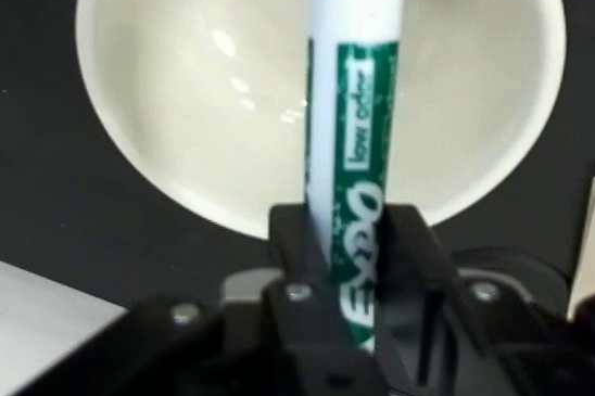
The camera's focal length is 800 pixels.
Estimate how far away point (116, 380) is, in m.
0.104
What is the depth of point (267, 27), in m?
0.258
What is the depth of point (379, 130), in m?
0.152
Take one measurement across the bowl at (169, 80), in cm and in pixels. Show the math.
Real size ≈ 12.2 cm
Opposite edges: (76, 45), (563, 4)
Apparent size = √((563 - 76)² + (45 - 4)²) = 489 px
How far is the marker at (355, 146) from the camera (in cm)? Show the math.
Real size ≈ 1.6 cm
Opposite edges: (307, 144), (389, 149)
Apparent size = √((389 - 307)² + (149 - 144)²) = 82 px
Depth = focal length · real size / apparent size = 800 · 1.6 / 82 = 15.6 cm
